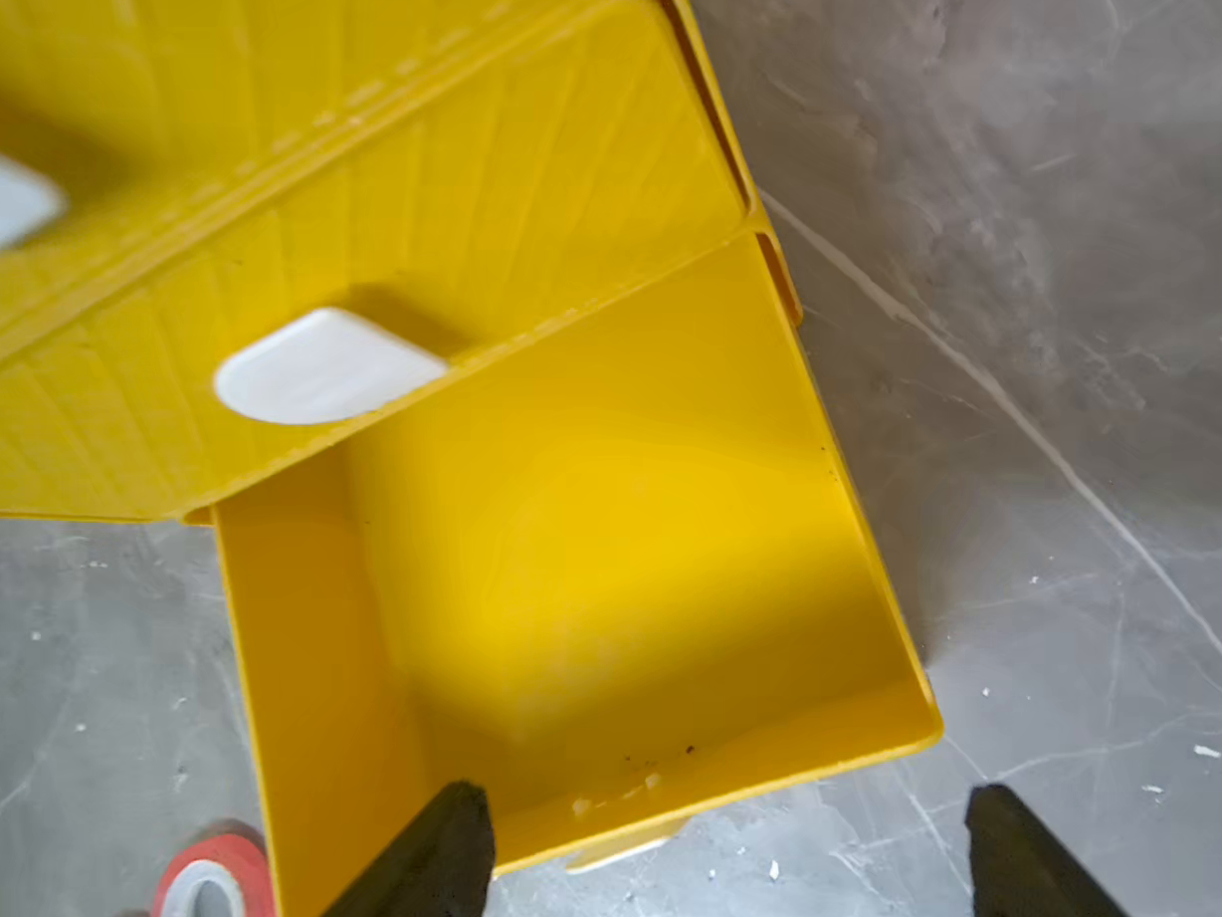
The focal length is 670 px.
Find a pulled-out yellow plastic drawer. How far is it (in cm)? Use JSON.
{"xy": [564, 596], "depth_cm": 23.5}
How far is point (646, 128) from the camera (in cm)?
11.2
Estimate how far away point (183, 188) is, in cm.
9.2
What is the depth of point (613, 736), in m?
0.224
